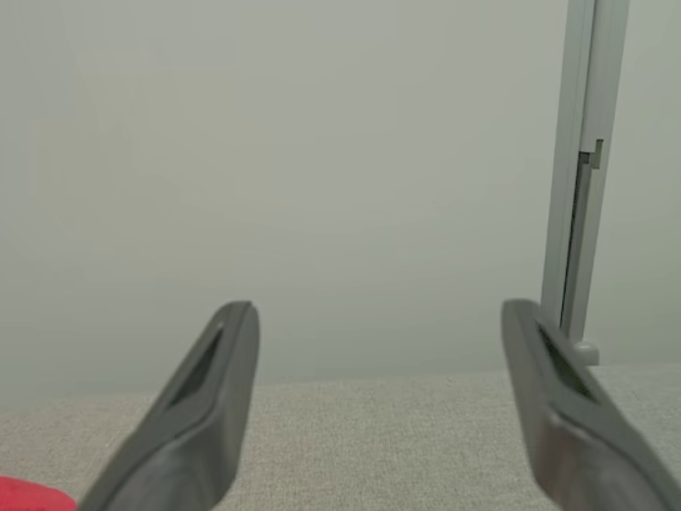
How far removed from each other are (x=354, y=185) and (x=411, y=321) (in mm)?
178

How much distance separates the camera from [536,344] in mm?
88

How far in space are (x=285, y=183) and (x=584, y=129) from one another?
33.7 cm

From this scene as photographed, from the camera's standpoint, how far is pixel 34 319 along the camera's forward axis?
0.70m

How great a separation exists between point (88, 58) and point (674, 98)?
2.030 ft

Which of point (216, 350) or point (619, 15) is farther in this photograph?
point (619, 15)

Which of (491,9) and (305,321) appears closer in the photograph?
(491,9)

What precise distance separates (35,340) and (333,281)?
0.34 m

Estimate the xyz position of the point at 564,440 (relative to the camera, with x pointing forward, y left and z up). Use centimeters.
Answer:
(7.3, -2.8, -2.3)

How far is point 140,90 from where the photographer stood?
0.63 meters

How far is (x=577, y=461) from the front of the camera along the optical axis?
0.07m

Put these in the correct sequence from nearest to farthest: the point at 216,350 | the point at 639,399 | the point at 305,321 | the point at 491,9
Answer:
the point at 216,350 < the point at 639,399 < the point at 491,9 < the point at 305,321

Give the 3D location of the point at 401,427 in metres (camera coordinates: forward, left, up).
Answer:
(0.388, -0.039, -0.111)

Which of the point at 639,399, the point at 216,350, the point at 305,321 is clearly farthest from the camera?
the point at 305,321

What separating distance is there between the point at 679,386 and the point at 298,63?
0.46 meters

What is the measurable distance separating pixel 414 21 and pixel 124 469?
61.3cm

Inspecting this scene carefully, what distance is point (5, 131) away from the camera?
63.3 cm

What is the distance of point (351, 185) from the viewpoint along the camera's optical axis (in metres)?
0.67

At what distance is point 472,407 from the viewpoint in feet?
1.35

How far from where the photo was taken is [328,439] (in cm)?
38.1

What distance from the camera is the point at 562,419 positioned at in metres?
0.07

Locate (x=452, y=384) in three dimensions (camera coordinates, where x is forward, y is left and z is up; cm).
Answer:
(45.3, -8.5, -9.7)

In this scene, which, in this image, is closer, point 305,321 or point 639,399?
point 639,399
